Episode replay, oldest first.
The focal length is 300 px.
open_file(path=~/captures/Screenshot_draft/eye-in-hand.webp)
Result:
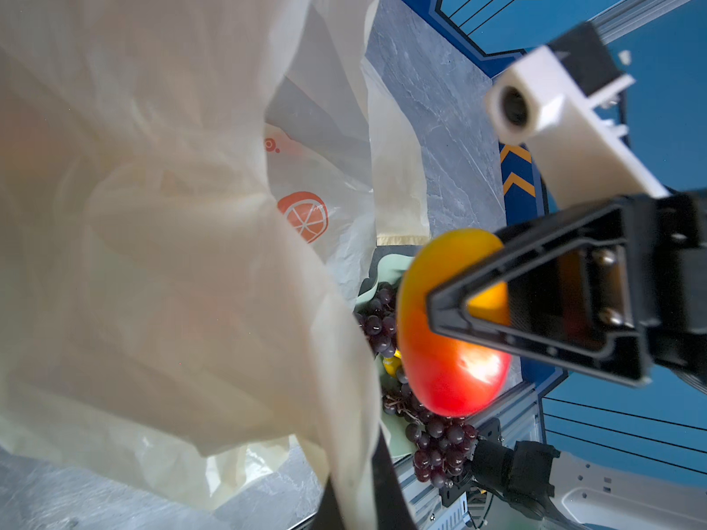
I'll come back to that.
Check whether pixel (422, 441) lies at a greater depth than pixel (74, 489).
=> yes
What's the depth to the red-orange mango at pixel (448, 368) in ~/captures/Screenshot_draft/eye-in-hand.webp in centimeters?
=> 12.3 cm
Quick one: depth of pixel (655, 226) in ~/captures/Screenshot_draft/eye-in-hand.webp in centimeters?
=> 10.0 cm
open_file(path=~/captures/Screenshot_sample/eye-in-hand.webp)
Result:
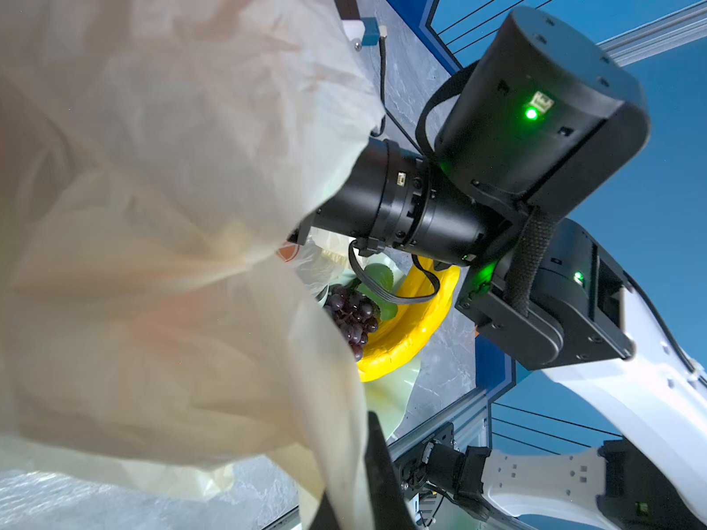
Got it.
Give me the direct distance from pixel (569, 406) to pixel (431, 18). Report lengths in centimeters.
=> 82.9 cm
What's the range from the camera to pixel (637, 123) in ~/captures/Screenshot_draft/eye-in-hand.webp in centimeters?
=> 58.1 cm
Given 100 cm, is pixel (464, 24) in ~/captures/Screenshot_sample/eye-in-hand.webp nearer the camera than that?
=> yes
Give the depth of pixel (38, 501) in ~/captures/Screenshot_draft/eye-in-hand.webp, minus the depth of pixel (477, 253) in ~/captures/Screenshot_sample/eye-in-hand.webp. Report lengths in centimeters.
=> 3.9 cm
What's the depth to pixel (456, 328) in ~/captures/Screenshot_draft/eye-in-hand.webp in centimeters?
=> 11.1 cm
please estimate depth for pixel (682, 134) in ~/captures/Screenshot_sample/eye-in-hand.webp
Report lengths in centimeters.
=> 55.5 cm
